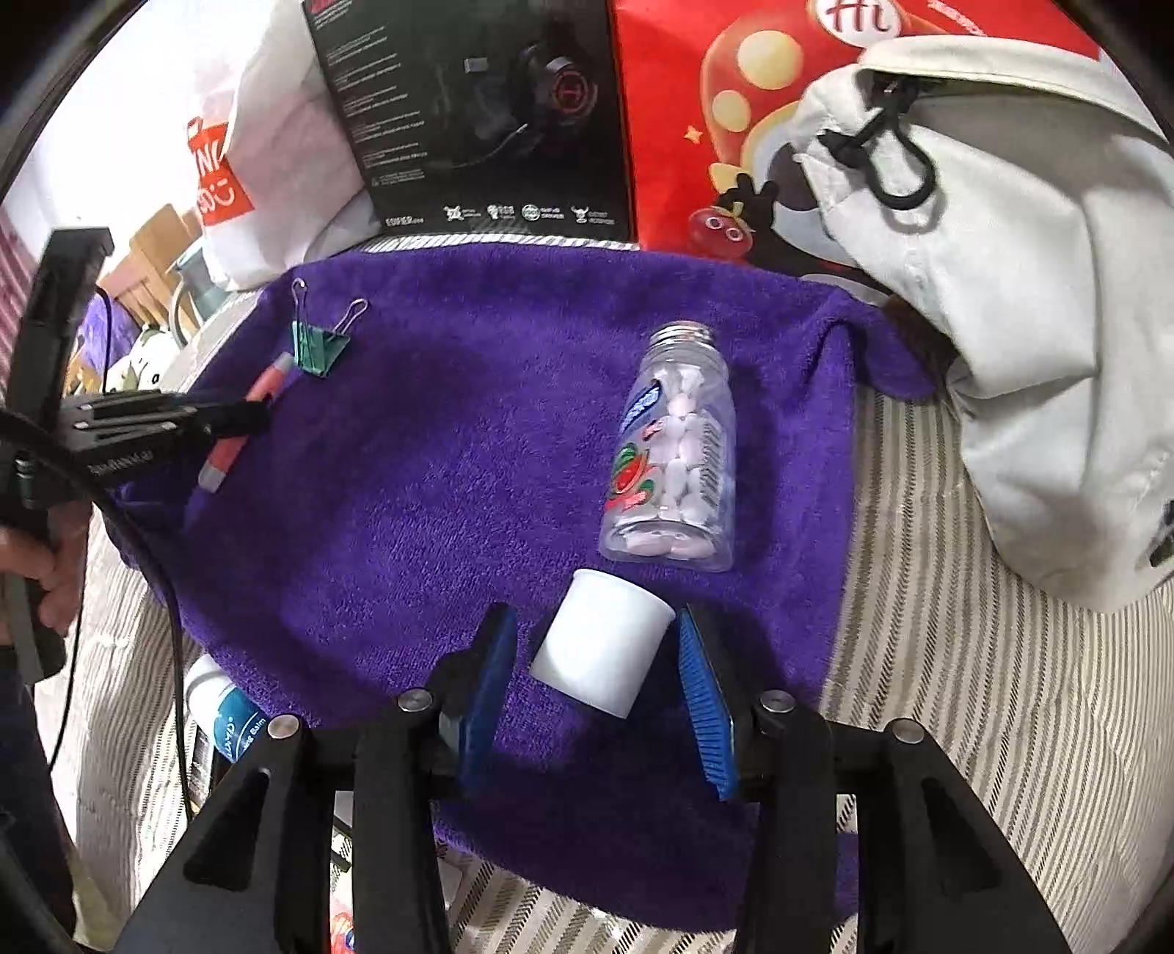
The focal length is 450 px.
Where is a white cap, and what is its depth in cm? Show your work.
Pixel: (602, 643)
Opposite edges: (575, 699), (630, 583)
Span in pixels = √((630 − 575)² + (699 − 583)²) = 128 px
True span ≈ 3.1 cm
Distance from the camera = focal length × true span ÷ span in pixels = 450 × 3.1 ÷ 128 = 10.9 cm
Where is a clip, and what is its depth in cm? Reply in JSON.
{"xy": [320, 353], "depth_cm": 19.9}
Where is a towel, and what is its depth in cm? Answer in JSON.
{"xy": [412, 514], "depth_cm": 15.7}
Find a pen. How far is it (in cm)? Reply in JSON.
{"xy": [224, 456], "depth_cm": 18.0}
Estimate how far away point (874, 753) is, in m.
0.061
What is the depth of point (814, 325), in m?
0.141
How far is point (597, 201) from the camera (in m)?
0.220
